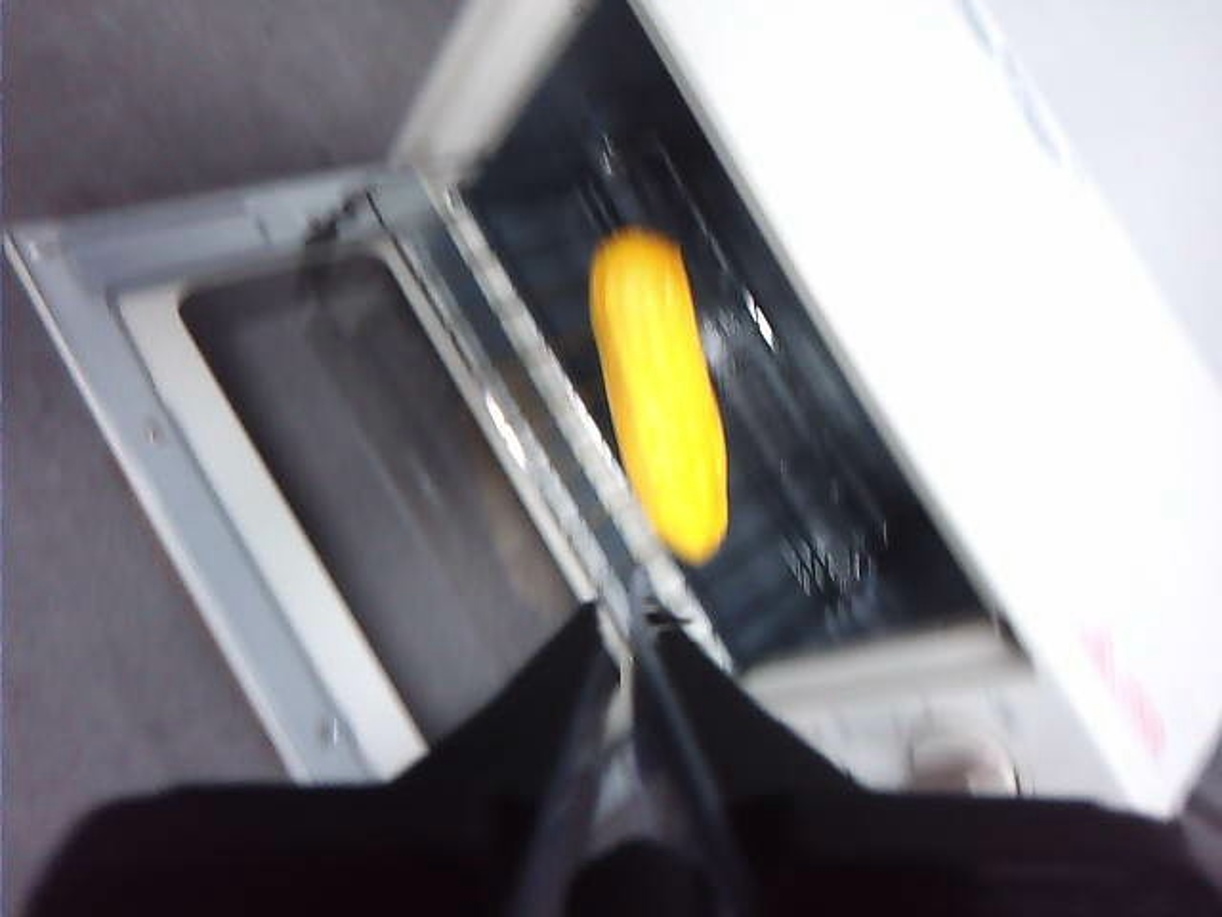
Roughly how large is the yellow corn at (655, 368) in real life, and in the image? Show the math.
Real span ~ 13.9 cm
Opposite edges: (625, 229), (697, 561)
Span in the image = sqrt((697 - 625)**2 + (561 - 229)**2) = 340 px
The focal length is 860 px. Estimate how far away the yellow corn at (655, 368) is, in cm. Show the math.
Distance from the camera = focal length * real span / span in the image = 860 * 13.9 / 340 = 35.2 cm
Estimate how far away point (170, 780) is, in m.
0.299
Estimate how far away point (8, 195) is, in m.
0.332
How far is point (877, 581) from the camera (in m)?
0.418
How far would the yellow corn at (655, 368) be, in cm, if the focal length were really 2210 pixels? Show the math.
Distance from the camera = focal length * real span / span in the image = 2210 * 13.9 / 340 = 90.3 cm
